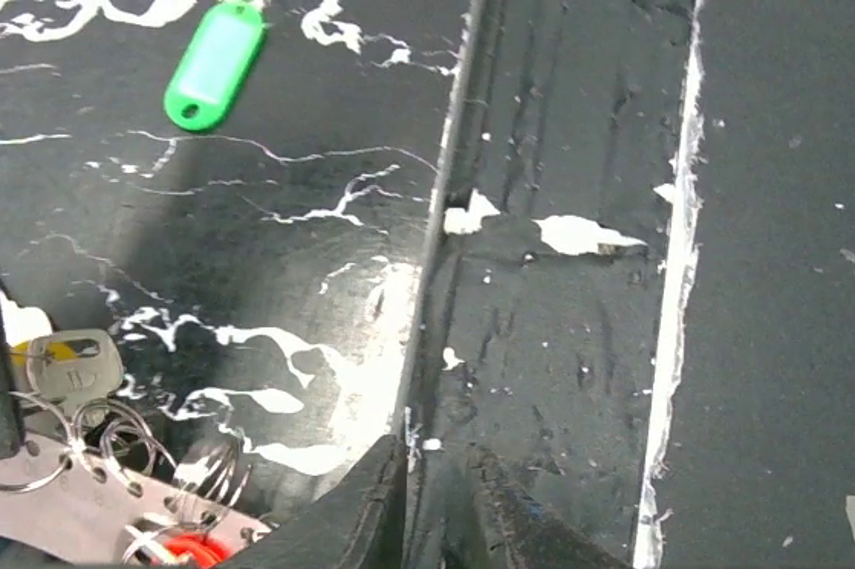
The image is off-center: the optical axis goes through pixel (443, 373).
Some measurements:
> Output the position of the green-tagged key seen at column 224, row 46 minus the position of the fingertips, along camera axes x right, y down, z forward, in centimeters.
(-7.1, -12.8, 7.1)
